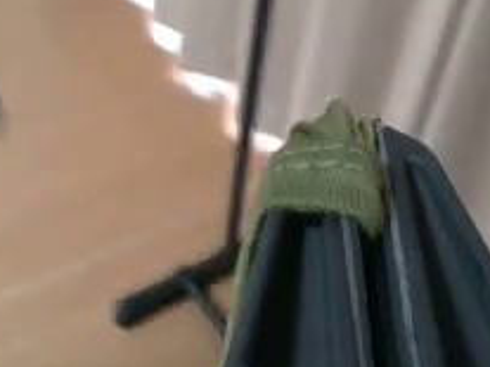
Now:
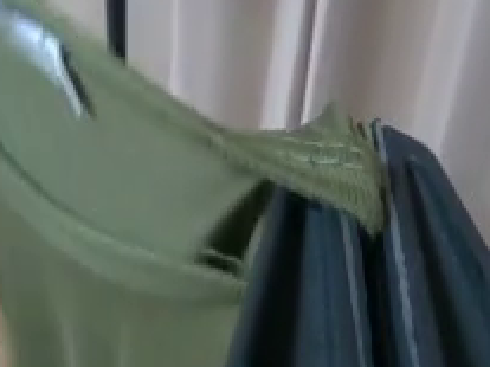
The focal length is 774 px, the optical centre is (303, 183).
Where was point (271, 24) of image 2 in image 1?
out of view
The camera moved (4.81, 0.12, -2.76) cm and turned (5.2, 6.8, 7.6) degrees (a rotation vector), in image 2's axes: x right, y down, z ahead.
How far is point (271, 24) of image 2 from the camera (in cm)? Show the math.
Same point in image 1: out of view, so can't triangulate
Depth by eye ≈ 89.8 cm
